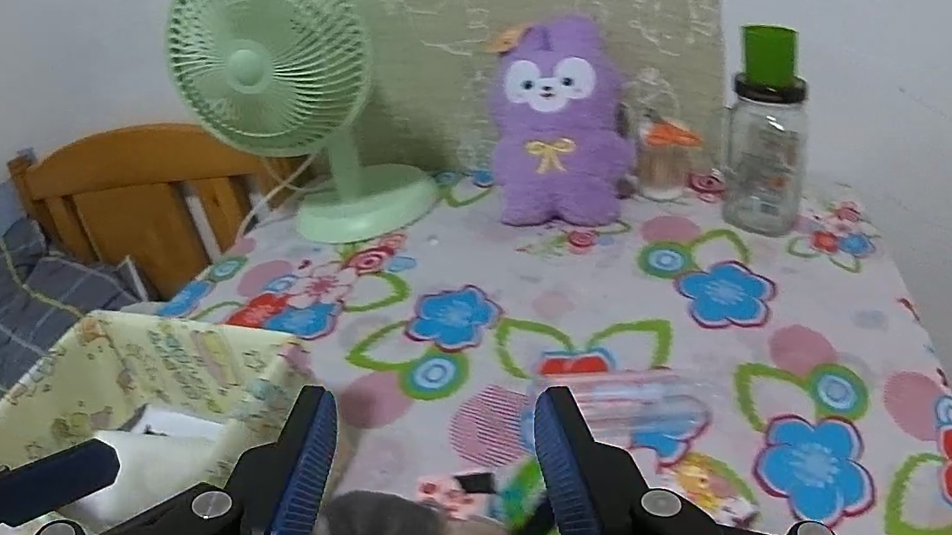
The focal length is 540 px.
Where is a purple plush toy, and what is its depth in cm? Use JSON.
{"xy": [560, 157], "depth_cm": 48.3}
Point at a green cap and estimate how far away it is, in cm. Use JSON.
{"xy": [768, 48], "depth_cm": 35.3}
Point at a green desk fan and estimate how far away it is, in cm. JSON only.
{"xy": [271, 48], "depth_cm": 42.1}
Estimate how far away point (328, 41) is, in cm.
42.3
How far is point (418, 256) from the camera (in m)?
0.514
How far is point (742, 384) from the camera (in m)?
0.297
